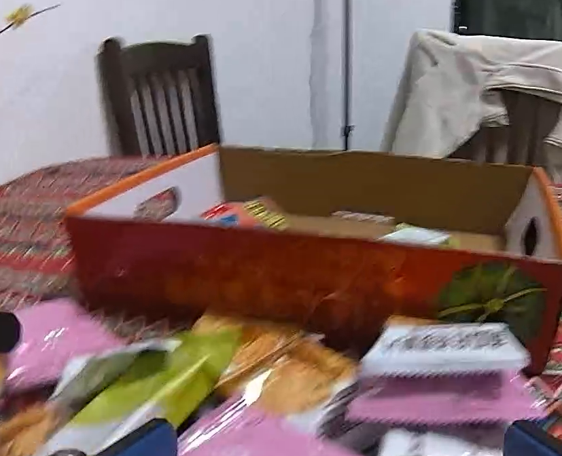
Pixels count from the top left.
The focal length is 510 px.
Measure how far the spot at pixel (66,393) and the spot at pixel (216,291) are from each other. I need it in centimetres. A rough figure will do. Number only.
12
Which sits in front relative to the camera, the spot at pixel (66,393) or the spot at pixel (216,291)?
spot at pixel (66,393)
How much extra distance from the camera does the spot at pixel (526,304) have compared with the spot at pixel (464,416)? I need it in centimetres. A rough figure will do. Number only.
6
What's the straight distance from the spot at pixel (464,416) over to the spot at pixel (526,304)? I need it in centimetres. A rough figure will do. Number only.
9
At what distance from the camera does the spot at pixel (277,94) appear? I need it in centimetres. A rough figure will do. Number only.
168
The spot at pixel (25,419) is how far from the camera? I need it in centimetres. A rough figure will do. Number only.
22
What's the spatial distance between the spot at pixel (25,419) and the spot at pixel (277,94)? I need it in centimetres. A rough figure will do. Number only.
157
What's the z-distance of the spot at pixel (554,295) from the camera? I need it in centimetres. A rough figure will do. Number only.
23
